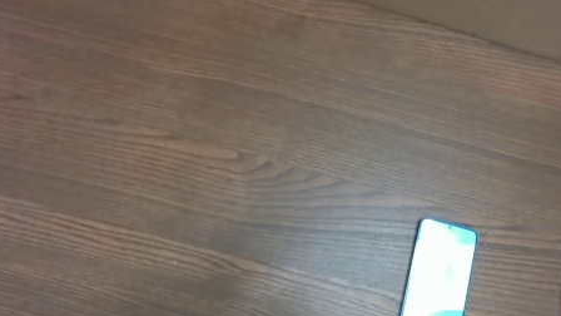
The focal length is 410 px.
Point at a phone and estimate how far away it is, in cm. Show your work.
Location: (437, 287)
Endpoints: (407, 281), (468, 293)
Size in pixels = sqrt((468 - 407)^2 + (293 - 281)^2) = 62 px
Real size ≈ 7.5 cm
Depth = focal length * real size / size in pixels = 410 * 7.5 / 62 = 49.6 cm
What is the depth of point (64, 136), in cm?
47.4
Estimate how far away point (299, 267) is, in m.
0.480
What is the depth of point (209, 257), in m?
0.469
